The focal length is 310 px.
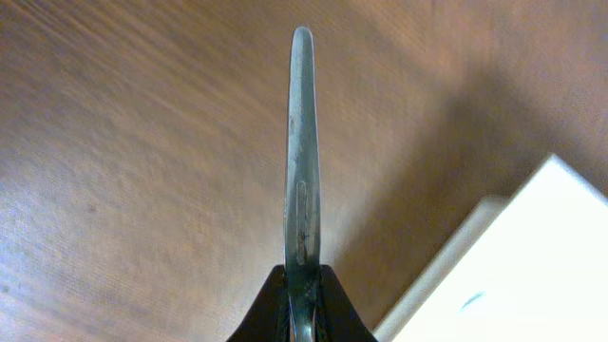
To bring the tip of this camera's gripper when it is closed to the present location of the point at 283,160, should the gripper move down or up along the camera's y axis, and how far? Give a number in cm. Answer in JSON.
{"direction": "up", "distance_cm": 4.1}

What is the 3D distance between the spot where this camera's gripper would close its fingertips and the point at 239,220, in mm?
109

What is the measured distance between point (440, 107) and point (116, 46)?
18.9 centimetres

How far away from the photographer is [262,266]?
207 millimetres

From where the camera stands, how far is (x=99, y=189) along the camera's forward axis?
0.598 ft

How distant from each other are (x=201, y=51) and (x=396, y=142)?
0.126m

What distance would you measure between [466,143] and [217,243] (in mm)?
174

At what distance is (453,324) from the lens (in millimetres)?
232

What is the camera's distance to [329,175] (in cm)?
19.5

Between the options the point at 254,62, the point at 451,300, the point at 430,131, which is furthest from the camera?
the point at 451,300

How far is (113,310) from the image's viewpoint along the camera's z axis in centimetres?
20.5

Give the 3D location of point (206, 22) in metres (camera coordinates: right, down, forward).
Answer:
(-0.053, -0.080, 0.165)

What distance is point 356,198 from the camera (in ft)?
0.660

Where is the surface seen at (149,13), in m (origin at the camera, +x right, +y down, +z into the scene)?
(-0.082, -0.084, 0.161)

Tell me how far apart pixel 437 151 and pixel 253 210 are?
0.124 metres

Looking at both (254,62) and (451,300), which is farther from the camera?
(451,300)

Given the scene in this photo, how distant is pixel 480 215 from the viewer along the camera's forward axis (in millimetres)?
207

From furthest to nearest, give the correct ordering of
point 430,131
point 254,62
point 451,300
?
point 451,300 > point 430,131 > point 254,62

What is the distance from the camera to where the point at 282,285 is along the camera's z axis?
77 mm

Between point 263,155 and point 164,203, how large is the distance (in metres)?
0.068

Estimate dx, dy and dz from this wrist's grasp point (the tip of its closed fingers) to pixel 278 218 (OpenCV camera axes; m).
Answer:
(-0.016, -0.004, 0.104)

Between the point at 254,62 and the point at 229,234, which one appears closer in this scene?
the point at 254,62

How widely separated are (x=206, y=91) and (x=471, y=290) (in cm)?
23.0

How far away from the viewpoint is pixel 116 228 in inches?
7.47

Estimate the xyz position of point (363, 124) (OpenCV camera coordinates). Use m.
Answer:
(0.036, -0.029, 0.189)

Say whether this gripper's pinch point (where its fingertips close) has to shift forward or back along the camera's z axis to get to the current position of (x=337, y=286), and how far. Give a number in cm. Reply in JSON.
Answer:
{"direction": "back", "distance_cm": 1.9}
